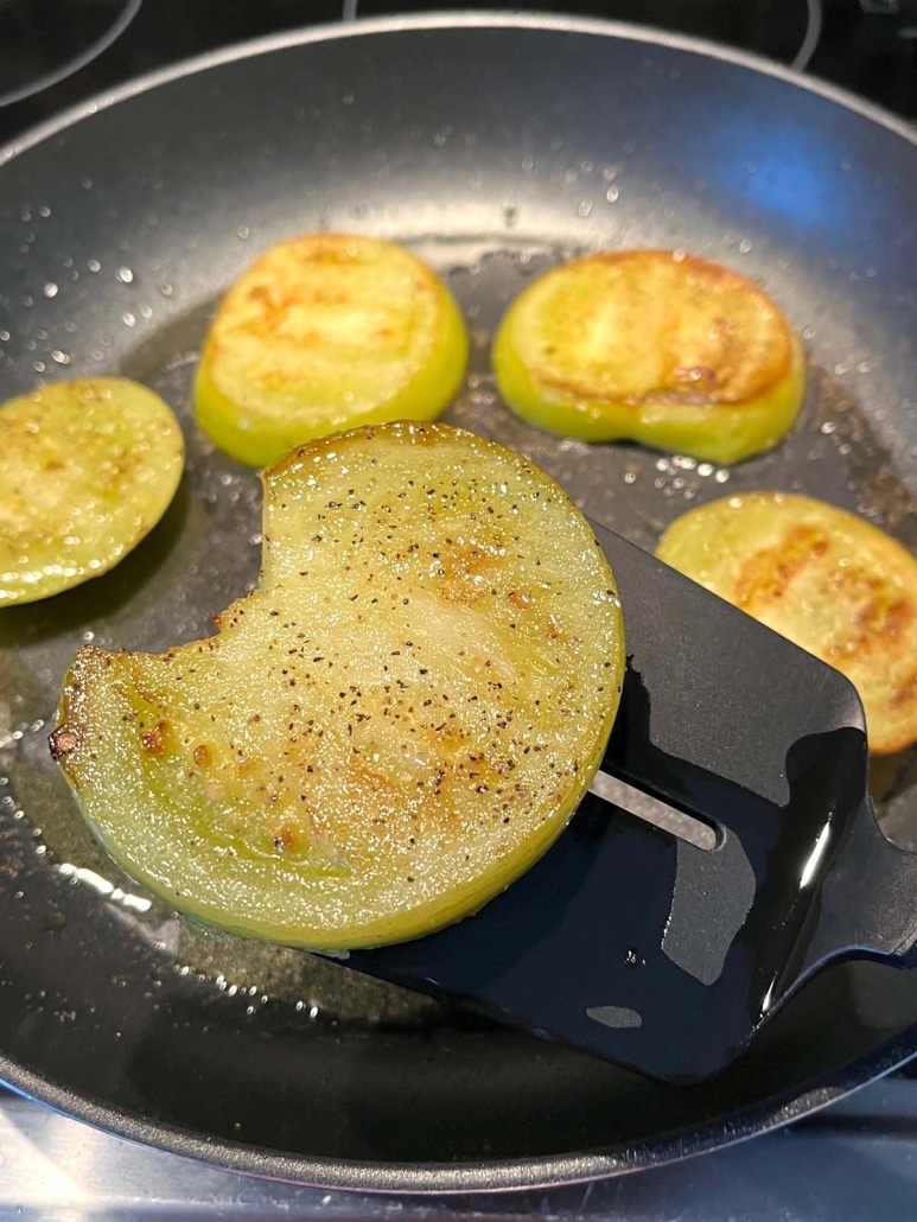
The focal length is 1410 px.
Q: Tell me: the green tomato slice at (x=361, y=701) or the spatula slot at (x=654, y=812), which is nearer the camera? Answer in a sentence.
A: Depth-wise, of the green tomato slice at (x=361, y=701) and the spatula slot at (x=654, y=812), the nearer is the green tomato slice.
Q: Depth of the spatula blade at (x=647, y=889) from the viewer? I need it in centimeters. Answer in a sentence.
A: The estimated depth of the spatula blade at (x=647, y=889) from the camera is 21.0 cm.
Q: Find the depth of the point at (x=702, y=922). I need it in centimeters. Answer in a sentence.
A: From the viewpoint of this photo, the point at (x=702, y=922) is 20.7 cm away.
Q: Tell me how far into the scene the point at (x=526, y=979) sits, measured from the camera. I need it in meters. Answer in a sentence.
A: The estimated depth of the point at (x=526, y=979) from the camera is 0.205 m.
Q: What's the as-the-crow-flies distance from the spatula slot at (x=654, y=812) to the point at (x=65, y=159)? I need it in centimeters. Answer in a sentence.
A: The actual distance between the spatula slot at (x=654, y=812) and the point at (x=65, y=159) is close to 18.0 cm.
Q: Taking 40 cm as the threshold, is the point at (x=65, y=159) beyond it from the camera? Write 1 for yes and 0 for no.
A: 0
